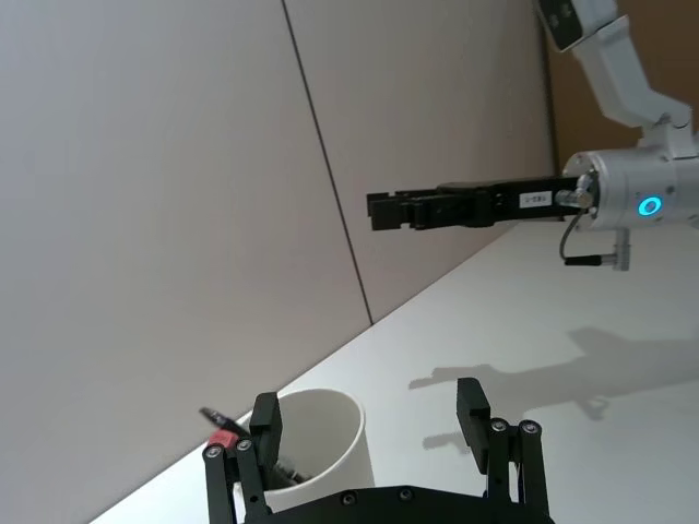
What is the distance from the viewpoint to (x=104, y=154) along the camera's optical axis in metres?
0.382

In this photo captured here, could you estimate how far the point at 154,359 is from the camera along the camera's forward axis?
16.85 inches

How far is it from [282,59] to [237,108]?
0.085 metres

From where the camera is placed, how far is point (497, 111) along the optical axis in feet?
2.617

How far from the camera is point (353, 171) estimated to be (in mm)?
578

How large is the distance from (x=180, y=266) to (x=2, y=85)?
0.203 m

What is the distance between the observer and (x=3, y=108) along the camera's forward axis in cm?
33.4

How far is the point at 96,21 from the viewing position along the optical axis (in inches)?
14.54

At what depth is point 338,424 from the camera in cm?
29.3

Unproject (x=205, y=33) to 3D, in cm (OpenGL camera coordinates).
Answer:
(-14.7, 22.6, -43.2)

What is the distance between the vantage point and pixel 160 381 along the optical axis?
1.421ft

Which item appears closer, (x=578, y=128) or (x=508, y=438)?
(x=508, y=438)

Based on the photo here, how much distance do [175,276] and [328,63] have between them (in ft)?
1.038

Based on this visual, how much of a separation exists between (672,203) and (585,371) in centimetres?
20.3

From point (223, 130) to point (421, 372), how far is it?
338 mm

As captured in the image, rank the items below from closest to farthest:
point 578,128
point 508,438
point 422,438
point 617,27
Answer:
1. point 508,438
2. point 617,27
3. point 422,438
4. point 578,128

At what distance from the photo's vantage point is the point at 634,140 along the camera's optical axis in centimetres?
81.2

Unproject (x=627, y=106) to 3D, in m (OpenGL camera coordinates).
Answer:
(0.184, 0.100, -0.284)

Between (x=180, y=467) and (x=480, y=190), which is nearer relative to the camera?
(x=480, y=190)

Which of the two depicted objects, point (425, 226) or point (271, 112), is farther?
point (271, 112)

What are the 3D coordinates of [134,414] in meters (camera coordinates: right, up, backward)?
(-0.213, -0.155, -0.420)

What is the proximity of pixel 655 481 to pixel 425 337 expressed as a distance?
275 mm

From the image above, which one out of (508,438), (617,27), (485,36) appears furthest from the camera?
(485,36)
